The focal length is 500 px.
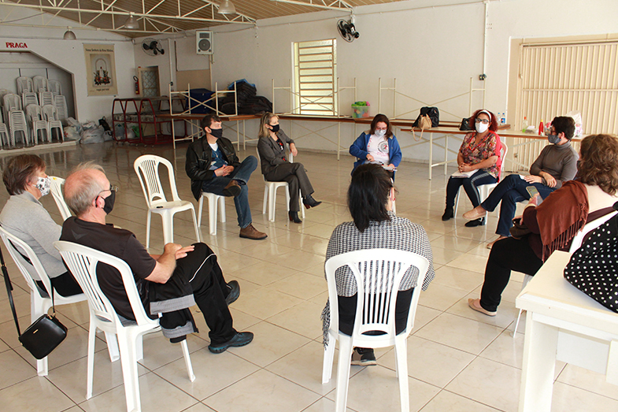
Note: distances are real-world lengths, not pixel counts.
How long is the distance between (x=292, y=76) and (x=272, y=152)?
19.0 feet

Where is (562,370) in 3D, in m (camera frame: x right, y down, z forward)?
(1.20, 0.78, 2.37)

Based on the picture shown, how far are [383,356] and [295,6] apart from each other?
836 cm

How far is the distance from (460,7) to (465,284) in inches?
226

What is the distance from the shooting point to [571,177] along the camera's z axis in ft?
13.4

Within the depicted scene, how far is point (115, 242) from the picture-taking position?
2.05m

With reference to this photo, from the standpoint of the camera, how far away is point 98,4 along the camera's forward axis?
36.9ft

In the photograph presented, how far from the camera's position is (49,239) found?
249 centimetres

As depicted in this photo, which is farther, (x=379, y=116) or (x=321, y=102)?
(x=321, y=102)

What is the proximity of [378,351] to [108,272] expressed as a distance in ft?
4.60

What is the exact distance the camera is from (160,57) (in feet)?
43.9

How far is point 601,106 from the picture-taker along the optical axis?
7.24 meters

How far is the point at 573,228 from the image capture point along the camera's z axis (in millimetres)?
2513

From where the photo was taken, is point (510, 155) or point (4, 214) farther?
point (510, 155)

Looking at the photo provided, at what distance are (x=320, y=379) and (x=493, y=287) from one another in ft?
3.89

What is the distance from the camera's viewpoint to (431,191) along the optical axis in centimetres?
639

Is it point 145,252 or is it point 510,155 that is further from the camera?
point 510,155

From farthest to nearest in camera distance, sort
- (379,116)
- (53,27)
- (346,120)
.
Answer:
(53,27)
(346,120)
(379,116)

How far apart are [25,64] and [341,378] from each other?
45.4 ft

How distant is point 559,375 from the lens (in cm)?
233

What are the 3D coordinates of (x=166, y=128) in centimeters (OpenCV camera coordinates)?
(-395, -216, 1387)

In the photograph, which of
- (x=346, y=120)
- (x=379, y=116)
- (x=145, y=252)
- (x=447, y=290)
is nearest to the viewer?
(x=145, y=252)

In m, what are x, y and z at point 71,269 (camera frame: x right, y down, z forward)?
(-1.01, 0.27, 2.12)
